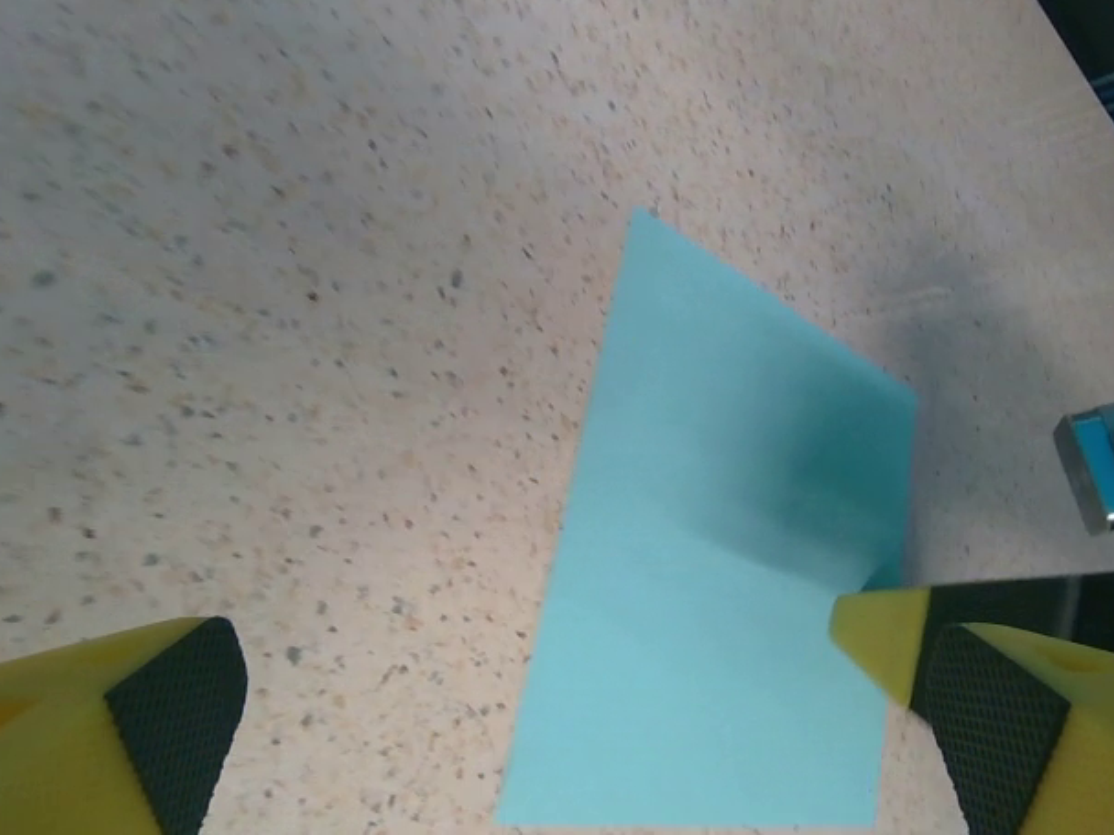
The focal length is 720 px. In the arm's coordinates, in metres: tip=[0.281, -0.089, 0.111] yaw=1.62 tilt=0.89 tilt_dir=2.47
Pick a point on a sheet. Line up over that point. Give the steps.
Sheet: pixel (722, 581)
Where the gripper would land: (321, 584)
Error right in the image ≈ 0.145 m
Error up in the image ≈ -0.008 m
Image right, in the arm's axes = (cos(yaw), sin(yaw)) = (cos(1.62), sin(1.62)) = (-0.049, 0.999)
Image up, in the arm's axes = (-sin(yaw), cos(yaw)) = (-0.999, -0.049)
Move = error right × image right + error up × image up = 0.145 × (-0.049, 0.999) + (-0.008) × (-0.999, -0.049) = (0.001, 0.145) m
Goal = tip + move = (0.281, -0.089) + (0.001, 0.145) = (0.282, 0.056) m
Length of the move = √(0.001² + 0.145²) = 0.145 m
Lined up to begin with (within 0.02 m)? 0.145 ≥ 0.02, so no
